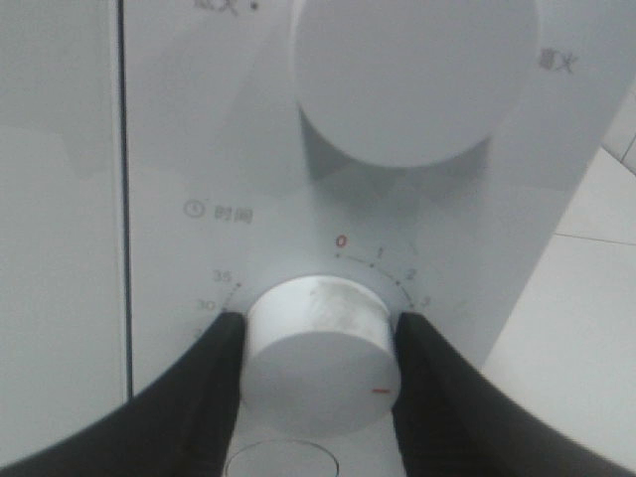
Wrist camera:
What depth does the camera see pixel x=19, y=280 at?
Around 10.4cm

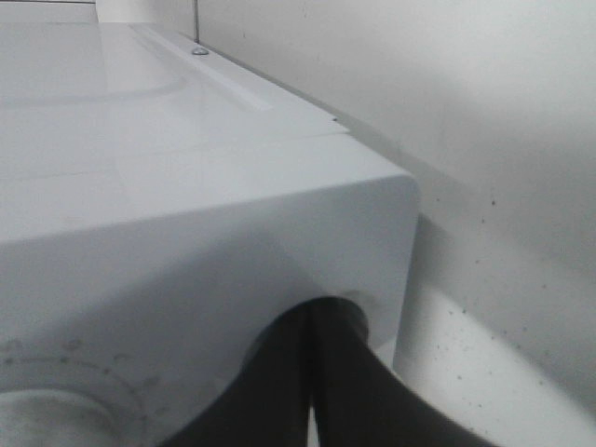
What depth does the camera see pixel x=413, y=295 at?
Around 14.3cm

